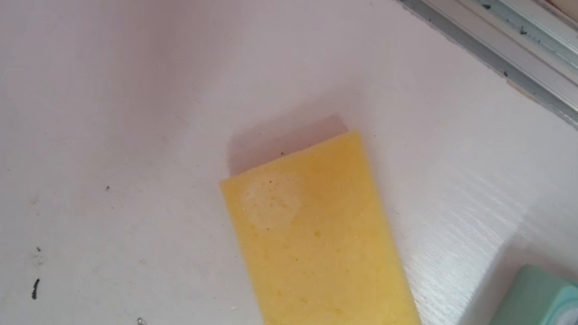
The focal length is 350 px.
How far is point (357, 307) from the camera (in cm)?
16.1
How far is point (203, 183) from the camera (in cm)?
18.9
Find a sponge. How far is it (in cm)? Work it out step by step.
Location: (342, 323)
Edges: (258, 303), (399, 257)
Apparent size = sqrt((399 - 258)^2 + (303 - 257)^2) = 148 px
Real size ≈ 6.8 cm
Distance from the camera = focal length * real size / apparent size = 350 * 6.8 / 148 = 16.1 cm
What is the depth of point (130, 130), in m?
0.19
